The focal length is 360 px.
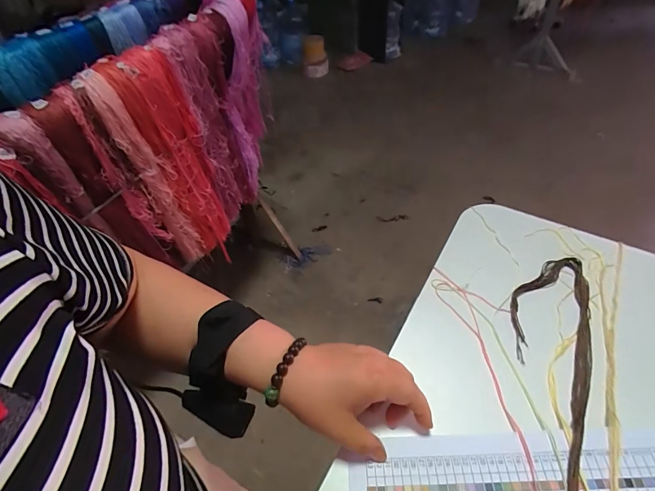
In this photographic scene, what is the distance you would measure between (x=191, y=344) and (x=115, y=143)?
688 mm

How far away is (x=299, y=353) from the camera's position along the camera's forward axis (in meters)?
0.325

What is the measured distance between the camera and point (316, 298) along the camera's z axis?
1.608 meters

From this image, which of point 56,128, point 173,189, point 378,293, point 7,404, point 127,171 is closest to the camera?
point 7,404

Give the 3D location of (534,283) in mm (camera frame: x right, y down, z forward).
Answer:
(253, 47, 437)

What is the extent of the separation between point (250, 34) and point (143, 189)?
56.1 cm

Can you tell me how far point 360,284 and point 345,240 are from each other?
11.58 inches

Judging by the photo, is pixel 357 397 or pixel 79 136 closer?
pixel 357 397

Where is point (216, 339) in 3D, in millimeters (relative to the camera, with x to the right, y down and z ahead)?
(-100, 85, 321)

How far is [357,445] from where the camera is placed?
1.012 feet

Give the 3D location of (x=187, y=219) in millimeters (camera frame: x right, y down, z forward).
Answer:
(-414, -76, 1052)

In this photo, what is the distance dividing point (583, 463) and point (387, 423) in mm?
170

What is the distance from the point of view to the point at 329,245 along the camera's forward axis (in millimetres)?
1787

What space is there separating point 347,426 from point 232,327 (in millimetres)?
133

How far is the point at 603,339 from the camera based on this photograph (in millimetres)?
384

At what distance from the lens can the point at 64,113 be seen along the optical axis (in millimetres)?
731

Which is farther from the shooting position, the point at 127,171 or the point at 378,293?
the point at 378,293

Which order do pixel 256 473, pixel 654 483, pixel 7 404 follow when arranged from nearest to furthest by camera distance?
1. pixel 7 404
2. pixel 654 483
3. pixel 256 473

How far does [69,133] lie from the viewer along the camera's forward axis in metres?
0.742

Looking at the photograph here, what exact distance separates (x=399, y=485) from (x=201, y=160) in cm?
96.1

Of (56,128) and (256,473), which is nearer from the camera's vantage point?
(56,128)

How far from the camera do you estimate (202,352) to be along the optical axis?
1.049 ft

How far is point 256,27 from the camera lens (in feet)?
3.465
